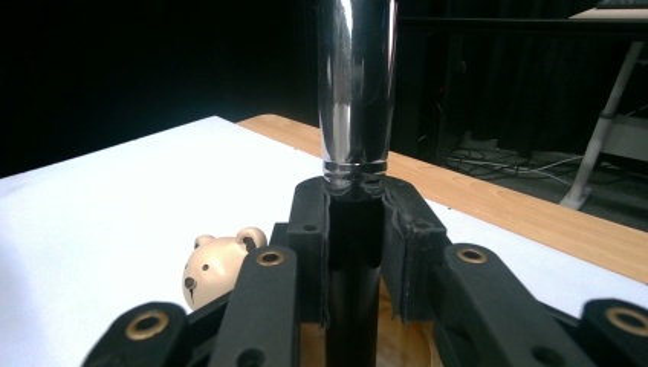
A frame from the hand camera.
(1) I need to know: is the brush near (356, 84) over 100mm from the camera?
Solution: Nope
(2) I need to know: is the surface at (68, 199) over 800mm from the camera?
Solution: Nope
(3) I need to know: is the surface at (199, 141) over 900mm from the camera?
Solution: Nope
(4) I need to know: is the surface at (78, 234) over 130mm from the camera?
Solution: Yep
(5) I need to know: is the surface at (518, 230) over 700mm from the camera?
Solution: Nope
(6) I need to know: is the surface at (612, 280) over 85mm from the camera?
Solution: Yep
